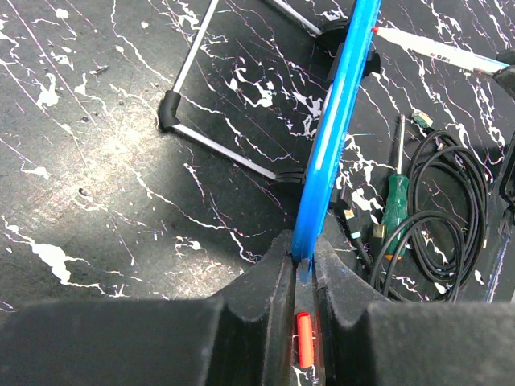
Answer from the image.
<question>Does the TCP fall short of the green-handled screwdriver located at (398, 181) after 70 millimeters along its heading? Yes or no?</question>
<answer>yes</answer>
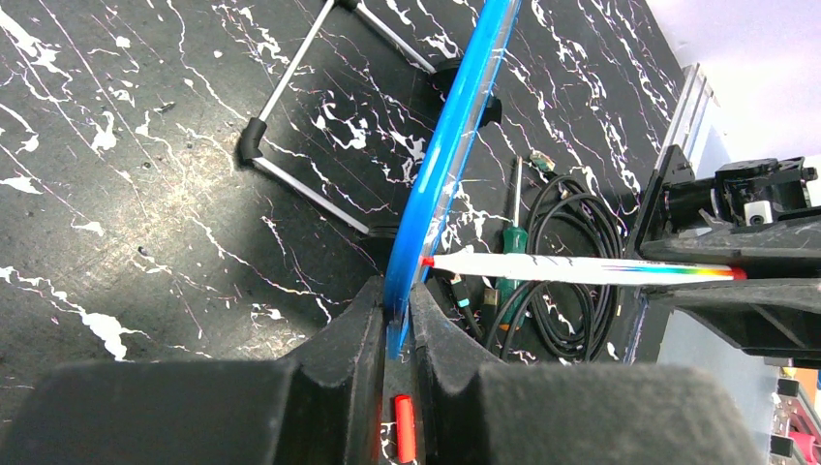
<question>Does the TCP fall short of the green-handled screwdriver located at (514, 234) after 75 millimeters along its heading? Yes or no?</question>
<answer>yes</answer>
